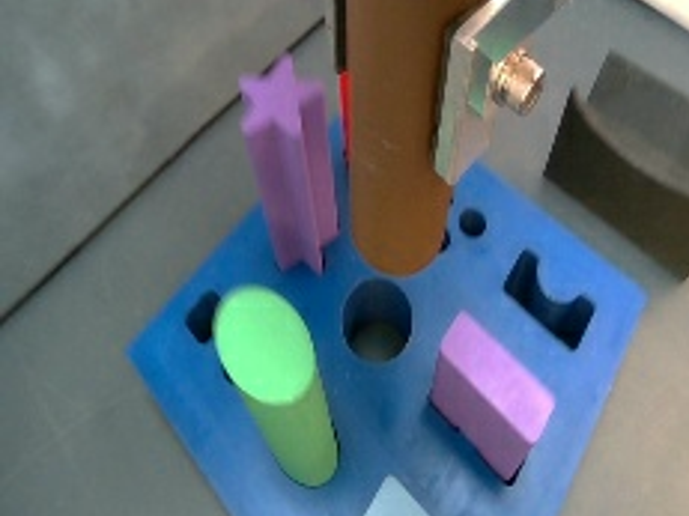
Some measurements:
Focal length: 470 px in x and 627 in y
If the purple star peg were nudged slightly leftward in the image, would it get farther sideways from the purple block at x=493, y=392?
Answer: yes
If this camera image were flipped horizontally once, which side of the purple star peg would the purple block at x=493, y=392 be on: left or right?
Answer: left
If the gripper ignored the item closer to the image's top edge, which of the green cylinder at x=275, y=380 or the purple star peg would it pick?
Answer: the green cylinder
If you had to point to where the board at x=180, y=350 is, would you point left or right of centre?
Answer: left
